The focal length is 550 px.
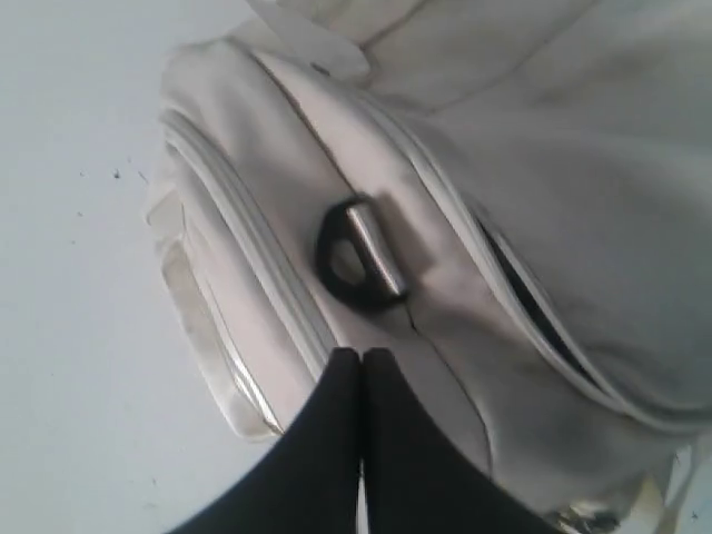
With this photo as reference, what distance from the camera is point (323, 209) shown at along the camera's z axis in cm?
21.9

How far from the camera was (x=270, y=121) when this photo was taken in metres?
0.226

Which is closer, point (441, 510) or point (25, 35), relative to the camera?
point (441, 510)

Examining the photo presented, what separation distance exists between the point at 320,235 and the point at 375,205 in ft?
0.081

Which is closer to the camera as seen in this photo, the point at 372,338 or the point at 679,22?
the point at 372,338

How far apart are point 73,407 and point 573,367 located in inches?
13.12

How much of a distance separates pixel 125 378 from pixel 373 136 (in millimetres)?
278

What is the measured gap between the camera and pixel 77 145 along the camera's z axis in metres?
0.418

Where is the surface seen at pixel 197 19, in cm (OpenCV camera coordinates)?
(-12.4, -17.5, 43.5)

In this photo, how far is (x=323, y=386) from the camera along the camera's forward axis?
9.7 cm

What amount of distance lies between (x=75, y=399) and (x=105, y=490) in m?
0.064

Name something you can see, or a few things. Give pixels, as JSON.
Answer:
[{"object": "ring", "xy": [359, 255]}]

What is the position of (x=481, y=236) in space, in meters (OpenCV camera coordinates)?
(0.046, -0.002, 0.200)

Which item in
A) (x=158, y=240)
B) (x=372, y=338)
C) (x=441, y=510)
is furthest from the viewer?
(x=158, y=240)

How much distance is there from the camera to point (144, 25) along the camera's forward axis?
0.437 m

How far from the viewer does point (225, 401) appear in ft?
1.148

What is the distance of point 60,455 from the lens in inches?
14.77

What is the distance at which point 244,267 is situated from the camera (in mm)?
216
